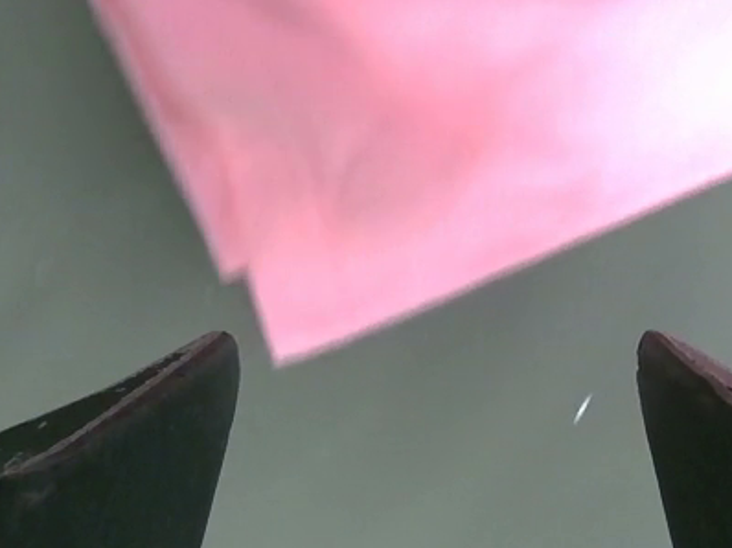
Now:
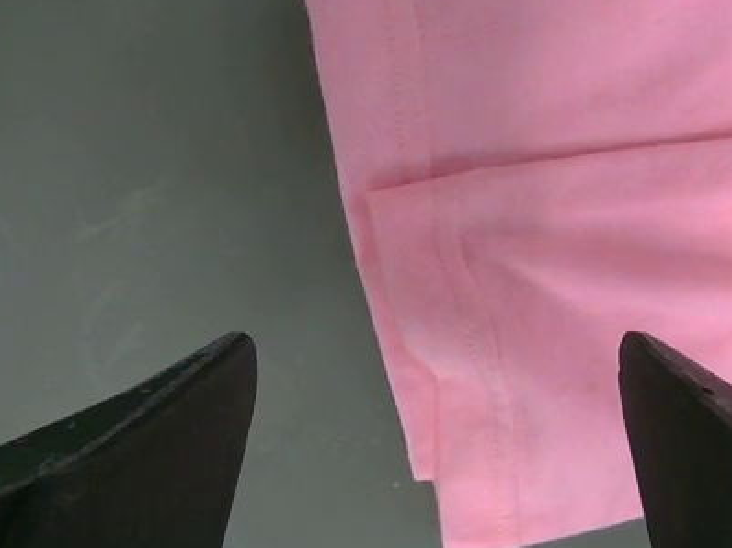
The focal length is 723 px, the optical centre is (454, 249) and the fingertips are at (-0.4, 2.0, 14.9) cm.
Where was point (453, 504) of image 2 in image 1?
[272, 291]
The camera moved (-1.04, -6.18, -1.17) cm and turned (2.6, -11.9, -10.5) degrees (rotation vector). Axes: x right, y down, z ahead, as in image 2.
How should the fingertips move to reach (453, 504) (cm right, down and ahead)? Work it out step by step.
Same point in image 1: (272, 291)
Lens distortion: small
Corrected for the turn = (272, 291) rotated by (-2.6, 11.9, 10.5) degrees = (417, 303)
Disparity in y = 303 - 504 = -201 px
Pixels from centre = 303 - 249 = 54 px
Depth = (focal length × move down - pixels from centre × move ahead) / disparity = (723 × (-6.18) - 54 × (-1.17)) / (-201) = (-4468.14 - (-63.18)) / (-201) = -4404.96 / (-201) = 21.9 cm
Right of the camera = (x - centre x) × depth / focal length = (453 - 454) × 21.9 / 723 = 0.0 cm
Down from the camera = (y - centre y) × depth / focal length = (504 - 249) × 21.9 / 723 = 7.7 cm
Offset = (right, down, depth) - fingertips = (0.0, 7.7, 21.9) - (-0.4, 2.0, 14.9) = (0.4, 5.7, 7.0) cm
Between the fingers? no
